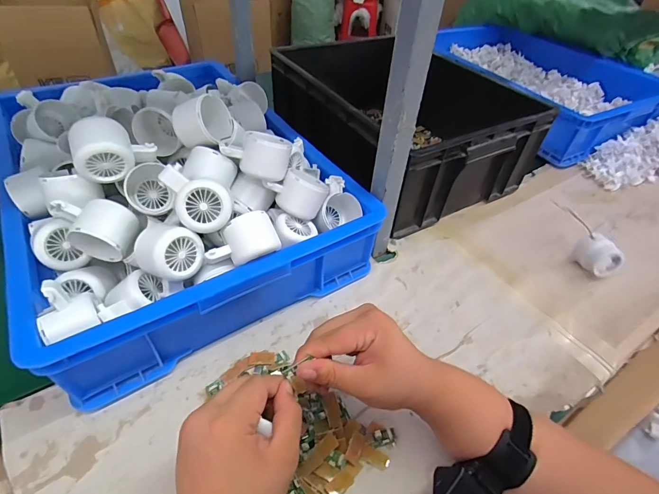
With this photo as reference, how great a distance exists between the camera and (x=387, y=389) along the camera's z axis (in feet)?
1.083

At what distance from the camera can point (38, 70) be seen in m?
2.142

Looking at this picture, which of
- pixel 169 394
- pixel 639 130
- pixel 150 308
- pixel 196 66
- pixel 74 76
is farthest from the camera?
pixel 74 76

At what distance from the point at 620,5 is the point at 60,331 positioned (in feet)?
5.678

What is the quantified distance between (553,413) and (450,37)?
115.0 cm

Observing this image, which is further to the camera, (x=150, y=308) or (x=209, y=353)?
(x=209, y=353)

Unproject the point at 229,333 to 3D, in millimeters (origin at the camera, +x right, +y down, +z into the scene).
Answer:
(-130, 113, 489)

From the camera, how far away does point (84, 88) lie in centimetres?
61.9

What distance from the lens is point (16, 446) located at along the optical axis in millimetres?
379

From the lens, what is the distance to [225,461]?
0.850 feet

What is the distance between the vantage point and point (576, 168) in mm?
845

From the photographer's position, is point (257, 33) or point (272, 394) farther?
point (257, 33)

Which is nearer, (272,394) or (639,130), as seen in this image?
(272,394)

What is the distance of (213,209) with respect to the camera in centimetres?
39.7

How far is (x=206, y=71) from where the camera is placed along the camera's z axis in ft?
2.630

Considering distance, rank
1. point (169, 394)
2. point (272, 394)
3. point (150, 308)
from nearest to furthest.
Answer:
point (272, 394)
point (150, 308)
point (169, 394)

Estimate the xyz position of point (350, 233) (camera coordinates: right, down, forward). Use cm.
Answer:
(2.6, -1.7, 47.7)

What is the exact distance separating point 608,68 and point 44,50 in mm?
2665

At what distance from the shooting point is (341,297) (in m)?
0.531

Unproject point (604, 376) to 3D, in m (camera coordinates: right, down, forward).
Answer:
(0.345, 0.162, 0.472)

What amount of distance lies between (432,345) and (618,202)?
58.8cm

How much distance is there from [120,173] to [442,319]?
443mm

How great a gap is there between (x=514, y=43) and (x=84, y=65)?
234.7 centimetres
